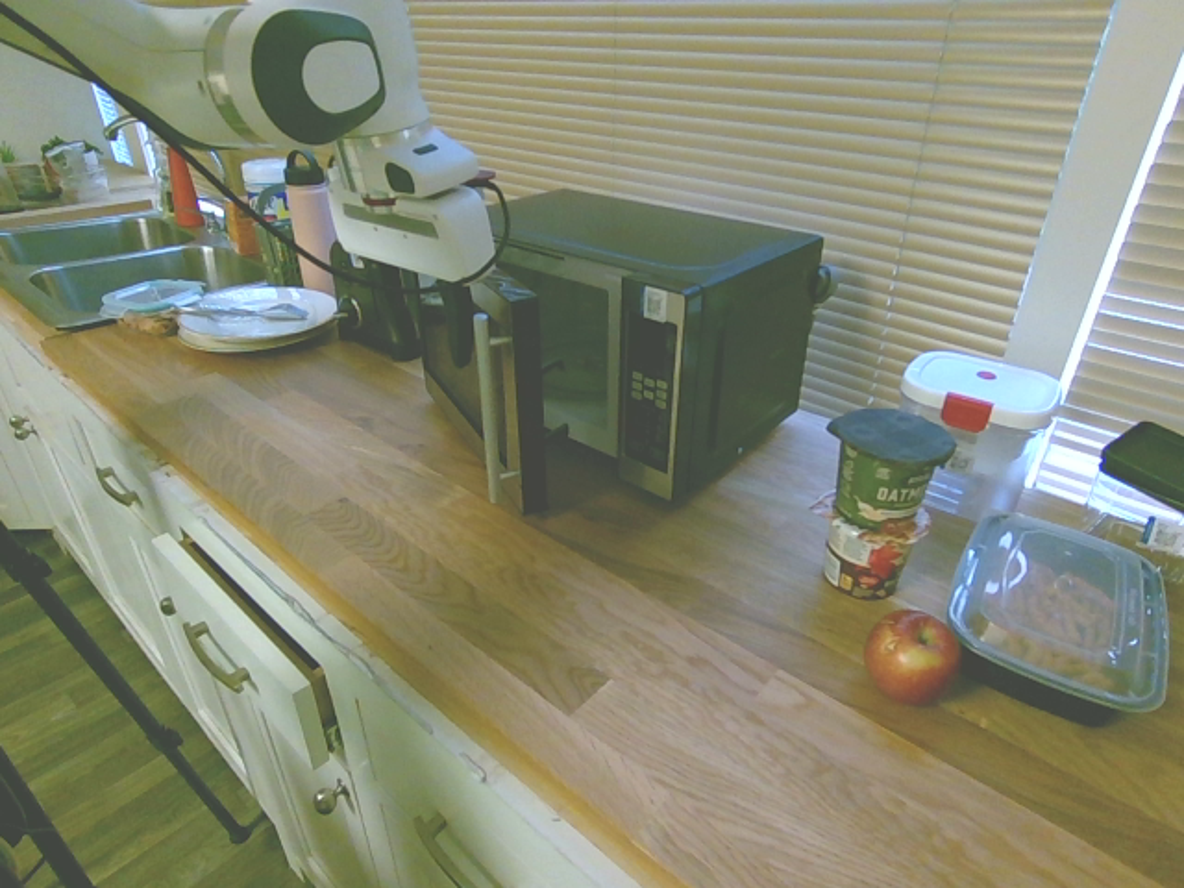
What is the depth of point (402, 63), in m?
0.58
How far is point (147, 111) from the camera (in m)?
0.55
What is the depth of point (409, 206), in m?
0.61
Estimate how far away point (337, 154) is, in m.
0.61
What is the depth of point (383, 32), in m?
0.56
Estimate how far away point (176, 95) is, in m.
0.53
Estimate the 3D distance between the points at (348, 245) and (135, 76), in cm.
22.9
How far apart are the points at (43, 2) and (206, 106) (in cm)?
9.9
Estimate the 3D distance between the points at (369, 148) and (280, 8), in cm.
12.0
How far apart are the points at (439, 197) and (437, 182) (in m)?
0.01
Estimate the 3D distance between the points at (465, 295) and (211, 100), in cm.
24.4
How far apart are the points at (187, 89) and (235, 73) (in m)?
0.06
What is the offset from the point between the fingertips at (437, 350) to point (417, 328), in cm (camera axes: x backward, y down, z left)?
-2.1, -2.6, 2.6
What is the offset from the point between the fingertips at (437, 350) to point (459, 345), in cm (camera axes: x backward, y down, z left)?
4.9, 0.1, -3.1
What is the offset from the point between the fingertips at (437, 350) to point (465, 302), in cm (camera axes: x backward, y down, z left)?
6.9, -3.6, -4.0
